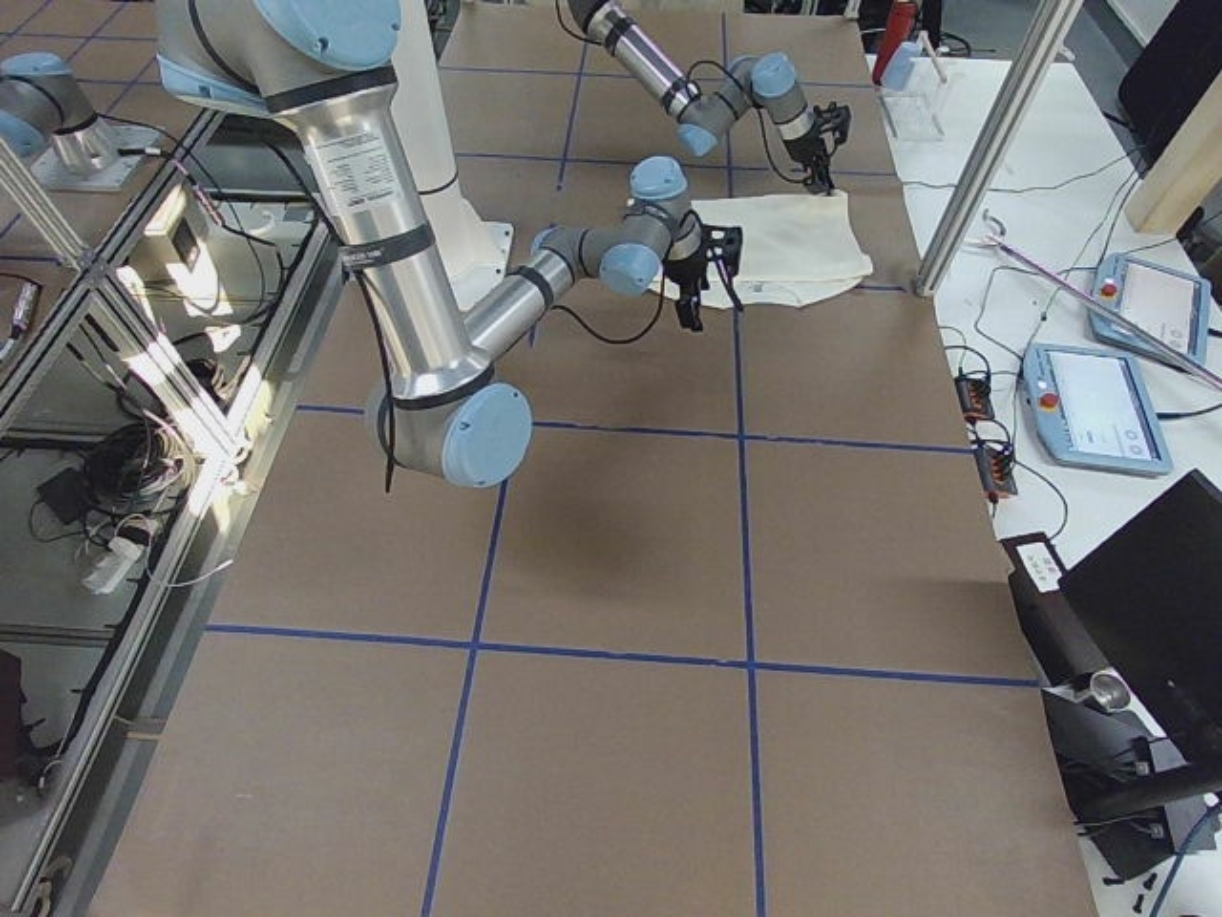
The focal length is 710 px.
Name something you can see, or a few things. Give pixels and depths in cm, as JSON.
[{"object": "silver metal cylinder", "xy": [1106, 688], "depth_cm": 106.2}, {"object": "reacher grabber stick", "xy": [1060, 279], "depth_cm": 159.8}, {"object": "aluminium frame post", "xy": [997, 130], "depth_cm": 113.9}, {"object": "clear acrylic rack", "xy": [915, 111], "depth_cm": 198.1}, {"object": "white power strip", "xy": [121, 556], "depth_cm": 184.4}, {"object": "red bottle", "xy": [896, 33], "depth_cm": 198.7}]
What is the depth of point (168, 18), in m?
0.62
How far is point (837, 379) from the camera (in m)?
1.32
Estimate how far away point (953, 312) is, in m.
1.56
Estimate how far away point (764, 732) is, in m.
0.96
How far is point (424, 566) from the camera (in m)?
1.09
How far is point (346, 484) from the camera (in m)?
1.18
